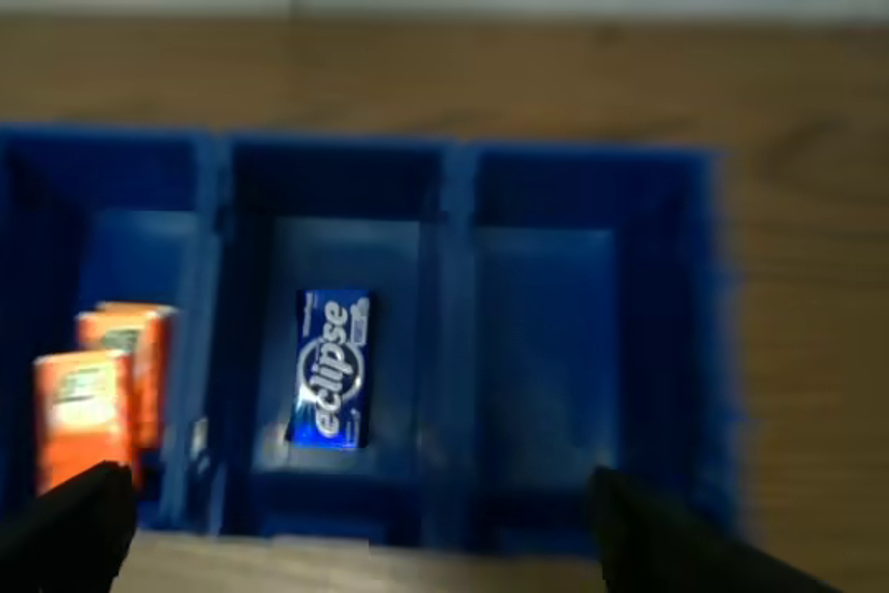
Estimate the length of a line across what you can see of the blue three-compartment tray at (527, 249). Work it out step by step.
Real size ≈ 17.4 cm
Edges: (324, 535), (339, 136)
Size in the image = √((339 − 324)² + (535 − 136)²) = 399 px
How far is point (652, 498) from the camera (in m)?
0.081
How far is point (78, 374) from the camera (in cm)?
23.3
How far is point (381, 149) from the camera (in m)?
0.221
